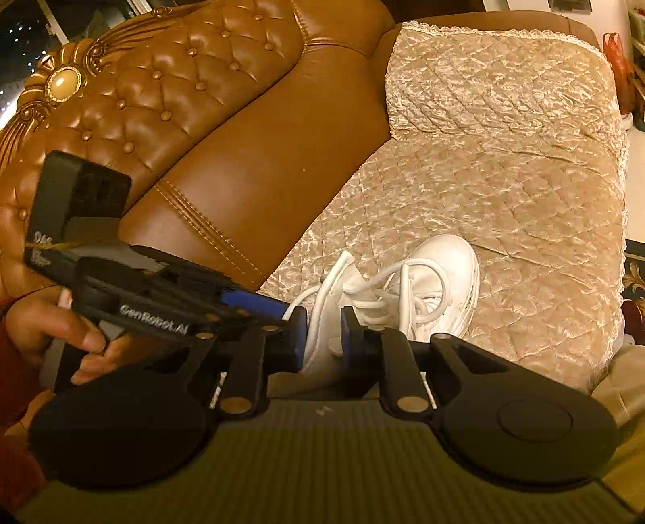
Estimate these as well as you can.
**Distance from camera: which is greater, the spot at pixel (163,245) or the spot at pixel (257,46)?**
the spot at pixel (257,46)

**Which one is closer to the lens, the spot at pixel (149,204) or the spot at pixel (292,129), in this image?**
the spot at pixel (149,204)

**Check whether the distance from the camera to the spot at pixel (139,176) exceeds 10 inches.**
yep

**How far apart are the spot at pixel (215,154) and the spot at pixel (521,251) in real space, point to point?**
approx. 21.3 inches

**If I'm looking through this camera, how far away is the spot at pixel (215,154)?**
approx. 20.7 inches

**From the camera, how far is the spot at pixel (521,251)?**
approx. 13.5 inches

**So how far is the spot at pixel (292,129) from the spot at pixel (149,204)?**
approx. 12.7 inches

**Tell me the distance between the spot at pixel (257,46) and the spot at pixel (139,176).**
approx. 15.3 inches

